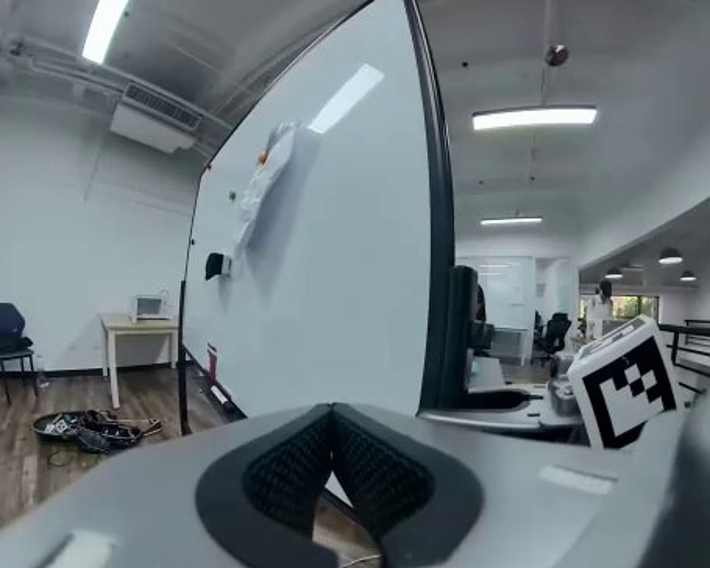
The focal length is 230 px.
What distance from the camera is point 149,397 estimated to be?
170.7cm

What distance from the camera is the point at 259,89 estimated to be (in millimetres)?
2127

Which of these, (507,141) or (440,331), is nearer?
(440,331)

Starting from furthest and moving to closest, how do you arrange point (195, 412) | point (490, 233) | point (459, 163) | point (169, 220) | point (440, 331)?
point (490, 233), point (459, 163), point (169, 220), point (195, 412), point (440, 331)

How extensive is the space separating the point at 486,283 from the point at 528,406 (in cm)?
618.6

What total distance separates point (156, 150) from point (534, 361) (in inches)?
322.09

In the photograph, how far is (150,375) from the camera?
217.6 centimetres

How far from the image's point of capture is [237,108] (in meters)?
2.354

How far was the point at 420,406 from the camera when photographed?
189mm

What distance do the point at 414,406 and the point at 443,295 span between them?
103mm

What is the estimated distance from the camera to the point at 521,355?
16.005 ft

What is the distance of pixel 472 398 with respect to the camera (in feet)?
0.619

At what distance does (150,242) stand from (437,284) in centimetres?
351.0

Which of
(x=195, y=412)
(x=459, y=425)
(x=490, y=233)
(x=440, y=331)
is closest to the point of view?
(x=459, y=425)

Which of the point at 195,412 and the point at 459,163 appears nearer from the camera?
the point at 195,412

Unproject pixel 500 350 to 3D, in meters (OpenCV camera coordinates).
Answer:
(3.482, 1.551, 5.103)

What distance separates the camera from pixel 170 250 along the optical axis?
264.3 cm

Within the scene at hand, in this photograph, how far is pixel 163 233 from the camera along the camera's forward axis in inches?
99.67

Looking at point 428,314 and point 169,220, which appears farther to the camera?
point 169,220

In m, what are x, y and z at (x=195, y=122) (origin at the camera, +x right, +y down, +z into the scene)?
(-1.771, -1.881, 2.044)

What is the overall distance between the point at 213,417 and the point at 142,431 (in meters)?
0.651

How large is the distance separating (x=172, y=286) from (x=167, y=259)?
1.216 ft

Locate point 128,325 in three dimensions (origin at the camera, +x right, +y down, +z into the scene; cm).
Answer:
(-195.3, 35.2, 150.5)
